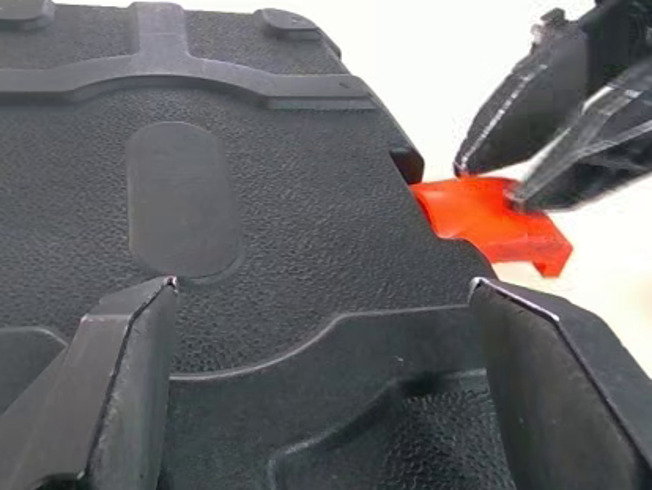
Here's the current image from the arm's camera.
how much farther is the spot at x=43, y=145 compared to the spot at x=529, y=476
6.1 cm

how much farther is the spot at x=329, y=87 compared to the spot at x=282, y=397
9.7 cm

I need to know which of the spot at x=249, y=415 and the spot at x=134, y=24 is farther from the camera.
the spot at x=134, y=24

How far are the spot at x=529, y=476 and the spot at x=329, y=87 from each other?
13.7 cm

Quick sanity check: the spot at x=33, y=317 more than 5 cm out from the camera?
yes

